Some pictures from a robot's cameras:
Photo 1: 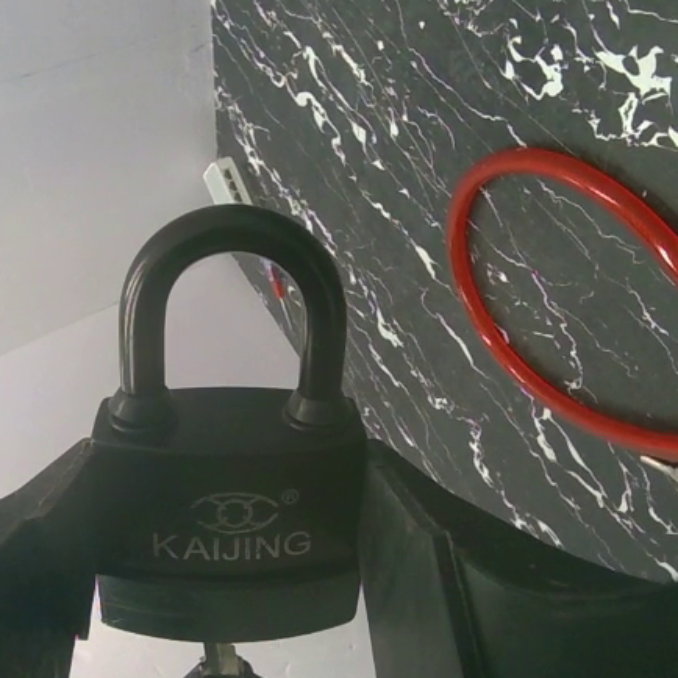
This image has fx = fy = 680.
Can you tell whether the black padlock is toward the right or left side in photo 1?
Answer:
Left.
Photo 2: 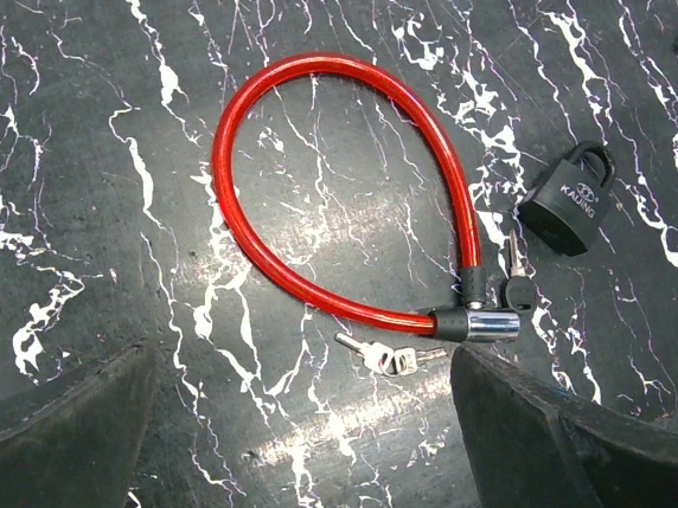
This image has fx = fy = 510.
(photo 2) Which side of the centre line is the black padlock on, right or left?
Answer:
Right.
